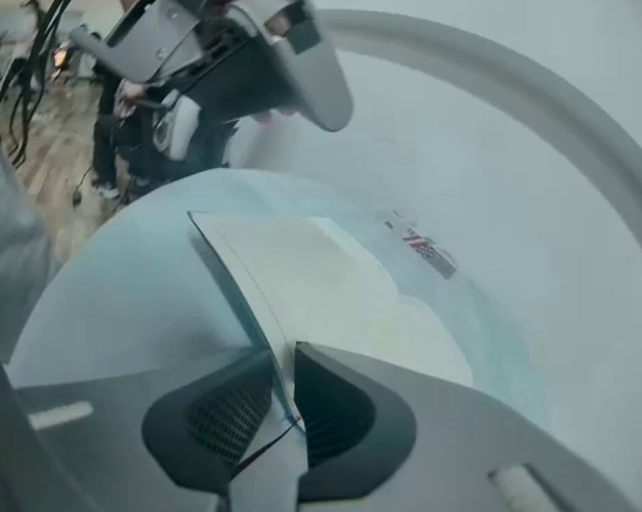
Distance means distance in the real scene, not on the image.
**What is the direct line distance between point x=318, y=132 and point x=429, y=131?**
The actual distance between point x=318, y=132 and point x=429, y=131 is close to 58.0 cm.

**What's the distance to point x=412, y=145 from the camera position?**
Looking through the camera, point x=412, y=145 is about 81.7 cm away.

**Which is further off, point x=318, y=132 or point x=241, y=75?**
Depth comparison of point x=318, y=132 and point x=241, y=75: the farther is point x=318, y=132.

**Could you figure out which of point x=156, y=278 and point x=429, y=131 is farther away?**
Between point x=156, y=278 and point x=429, y=131, the greater distance from the camera belongs to point x=429, y=131.

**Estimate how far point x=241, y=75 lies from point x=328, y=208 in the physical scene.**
The 3D distance between point x=328, y=208 and point x=241, y=75 comes to 35.7 cm.

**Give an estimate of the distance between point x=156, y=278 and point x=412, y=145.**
In the real scene, point x=156, y=278 and point x=412, y=145 are separated by 99.7 cm, point to point.

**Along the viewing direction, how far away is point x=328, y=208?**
As far as I can tell, point x=328, y=208 is 44.9 cm from the camera.

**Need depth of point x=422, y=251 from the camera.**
The depth of point x=422, y=251 is 54.6 cm.

